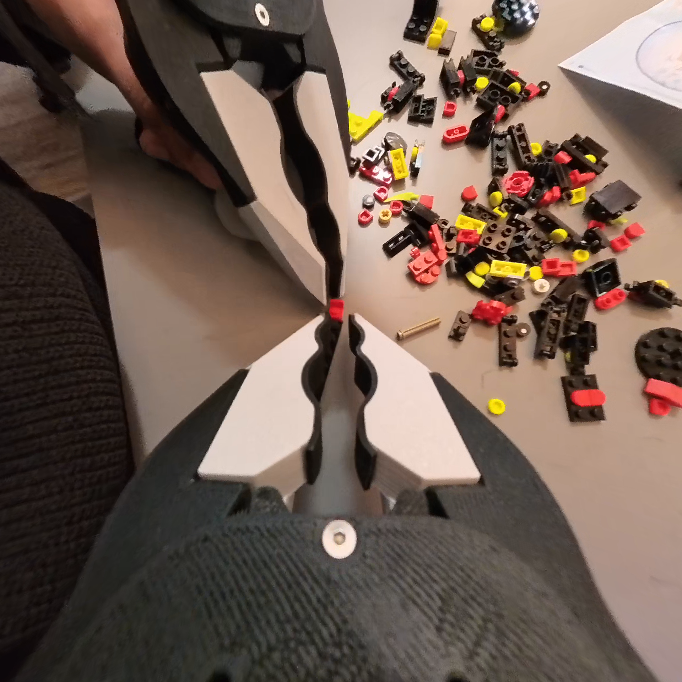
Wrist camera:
(1) How far from the camera would you say the white booklet at pixel x=627, y=63 is?
Solution: 7 inches.
(2) How far from the camera would you say the surface at x=382, y=490 is?
Solution: 3 inches.
(3) How far from the camera would you say the surface at x=171, y=445 is?
Solution: 3 inches.
(4) How far from the camera would you say the surface at x=575, y=221 is?
Solution: 7 inches.
(5) How far from the camera would you say the surface at x=336, y=547 is?
Solution: 2 inches.
(6) How far from the camera would you say the surface at x=126, y=376 is?
Solution: 7 inches.
